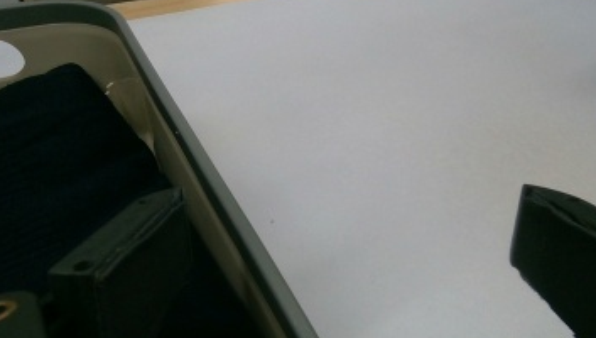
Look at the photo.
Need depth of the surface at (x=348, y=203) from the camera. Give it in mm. It's roughly 230 mm from the lens.
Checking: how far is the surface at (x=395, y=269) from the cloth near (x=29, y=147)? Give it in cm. Estimated: 19.8 cm.
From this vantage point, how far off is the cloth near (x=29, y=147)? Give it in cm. Somewhere near 18.2 cm.
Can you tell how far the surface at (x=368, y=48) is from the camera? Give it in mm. Roughly 370 mm.
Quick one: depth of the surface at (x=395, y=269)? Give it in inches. 7.8 in.
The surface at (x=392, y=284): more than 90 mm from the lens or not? yep
